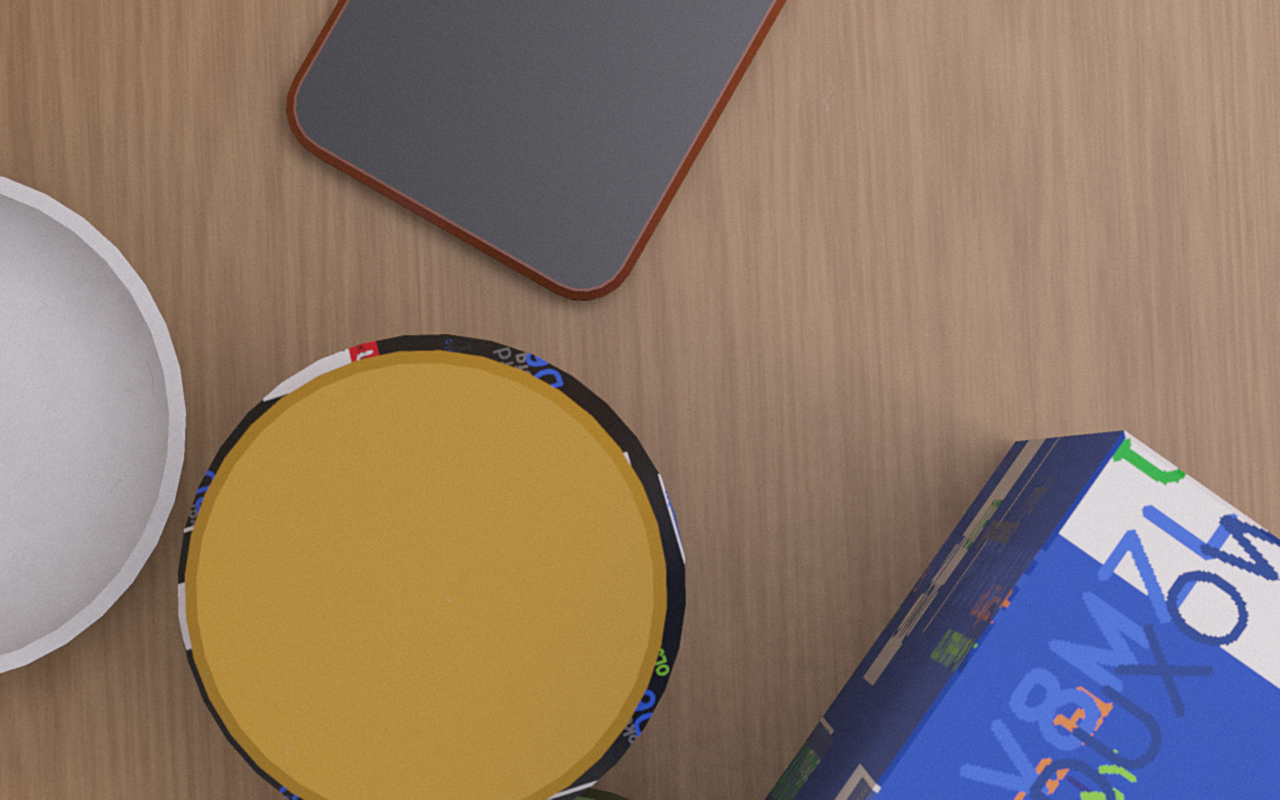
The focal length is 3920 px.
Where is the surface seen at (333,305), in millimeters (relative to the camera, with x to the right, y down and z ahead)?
(-58, -18, 736)

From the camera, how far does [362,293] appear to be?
28.99 inches

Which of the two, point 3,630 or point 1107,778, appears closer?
point 1107,778

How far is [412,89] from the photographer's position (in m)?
0.73

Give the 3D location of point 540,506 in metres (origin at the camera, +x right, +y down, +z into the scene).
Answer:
(-0.015, 0.016, 0.599)

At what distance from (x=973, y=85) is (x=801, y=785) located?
0.467 feet

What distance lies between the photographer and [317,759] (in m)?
0.60

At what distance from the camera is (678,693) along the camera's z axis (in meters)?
0.73

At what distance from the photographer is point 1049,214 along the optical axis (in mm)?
737

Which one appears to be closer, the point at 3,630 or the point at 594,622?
the point at 594,622

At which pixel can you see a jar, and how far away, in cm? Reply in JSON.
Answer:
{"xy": [431, 578], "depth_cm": 59.9}

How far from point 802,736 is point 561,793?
126 millimetres

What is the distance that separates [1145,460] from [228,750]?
230 mm

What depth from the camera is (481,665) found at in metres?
0.60

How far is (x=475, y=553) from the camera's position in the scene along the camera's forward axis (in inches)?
23.59

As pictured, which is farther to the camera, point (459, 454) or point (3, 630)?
point (3, 630)

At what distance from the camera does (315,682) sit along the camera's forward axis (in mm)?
599

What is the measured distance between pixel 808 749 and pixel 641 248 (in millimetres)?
98
